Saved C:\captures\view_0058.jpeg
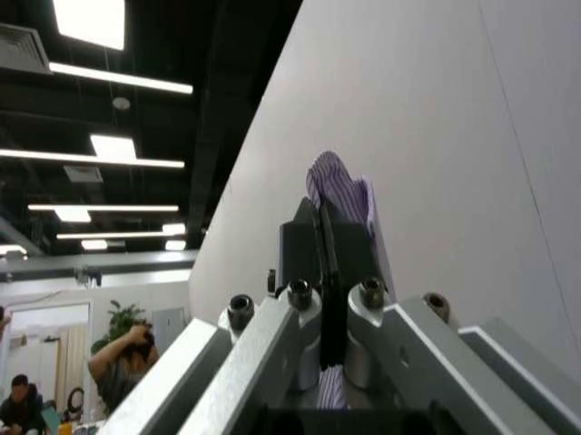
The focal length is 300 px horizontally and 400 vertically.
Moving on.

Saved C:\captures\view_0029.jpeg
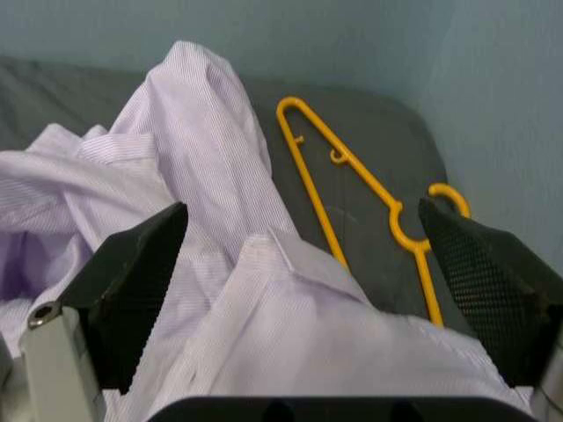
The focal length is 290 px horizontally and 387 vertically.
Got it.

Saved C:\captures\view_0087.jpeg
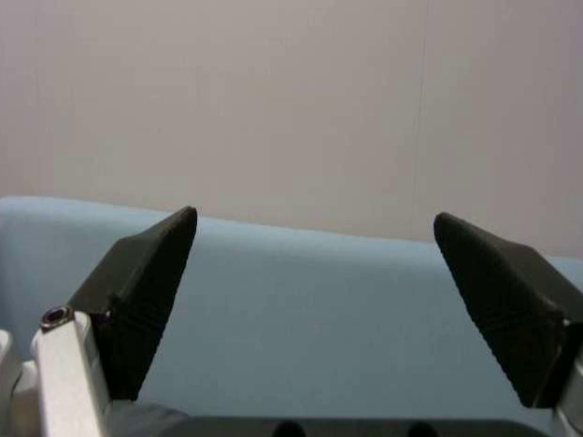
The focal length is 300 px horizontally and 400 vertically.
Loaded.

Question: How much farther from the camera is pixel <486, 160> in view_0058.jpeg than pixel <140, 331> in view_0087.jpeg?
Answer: 50.1 centimetres

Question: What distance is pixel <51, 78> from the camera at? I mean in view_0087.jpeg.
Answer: about 50.6 centimetres

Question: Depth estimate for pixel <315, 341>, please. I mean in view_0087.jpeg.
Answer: about 34.3 centimetres

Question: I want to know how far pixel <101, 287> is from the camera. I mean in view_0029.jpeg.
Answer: about 7.4 centimetres

